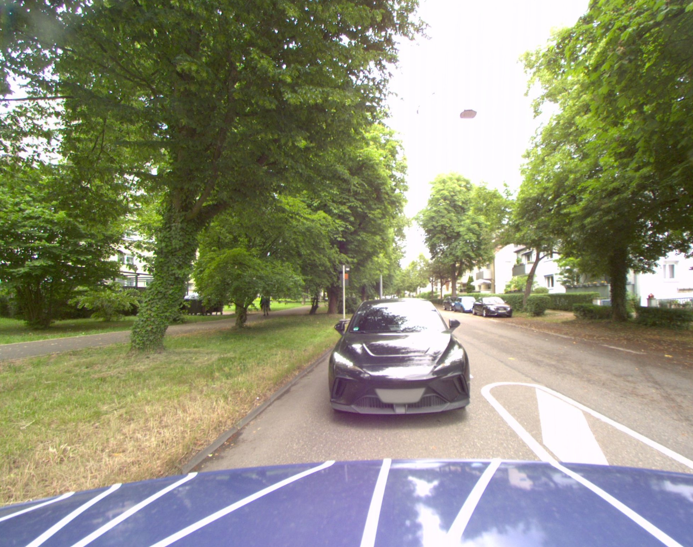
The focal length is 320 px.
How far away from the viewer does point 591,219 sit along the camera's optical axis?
31.1ft

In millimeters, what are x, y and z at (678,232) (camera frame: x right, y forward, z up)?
(12408, 10667, 1564)

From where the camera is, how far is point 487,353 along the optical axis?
8303mm

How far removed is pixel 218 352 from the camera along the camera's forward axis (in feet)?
28.4

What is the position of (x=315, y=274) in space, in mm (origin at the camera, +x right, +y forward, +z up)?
(-1339, 15700, -104)

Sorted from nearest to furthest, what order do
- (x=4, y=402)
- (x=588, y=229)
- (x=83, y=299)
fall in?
(x=4, y=402) → (x=588, y=229) → (x=83, y=299)

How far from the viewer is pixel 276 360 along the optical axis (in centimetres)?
758

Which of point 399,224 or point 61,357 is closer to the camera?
point 61,357

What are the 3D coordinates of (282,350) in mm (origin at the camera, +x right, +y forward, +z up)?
(-1607, 8766, -2080)

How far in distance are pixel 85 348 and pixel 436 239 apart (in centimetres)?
3211

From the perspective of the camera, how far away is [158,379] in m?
6.01

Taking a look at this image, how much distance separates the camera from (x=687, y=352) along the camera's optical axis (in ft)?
24.6

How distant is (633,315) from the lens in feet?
41.1

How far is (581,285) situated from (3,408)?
3213 cm

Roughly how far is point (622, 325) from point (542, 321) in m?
5.21

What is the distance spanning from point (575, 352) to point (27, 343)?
1565 centimetres

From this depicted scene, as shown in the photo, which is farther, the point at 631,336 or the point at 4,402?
the point at 631,336

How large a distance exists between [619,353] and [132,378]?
11.0 m

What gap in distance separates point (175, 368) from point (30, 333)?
1147cm

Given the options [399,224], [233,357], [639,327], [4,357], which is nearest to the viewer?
[233,357]

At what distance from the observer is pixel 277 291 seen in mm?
10622

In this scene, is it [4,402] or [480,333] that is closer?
[4,402]

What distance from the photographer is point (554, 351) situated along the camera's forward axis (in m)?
8.21
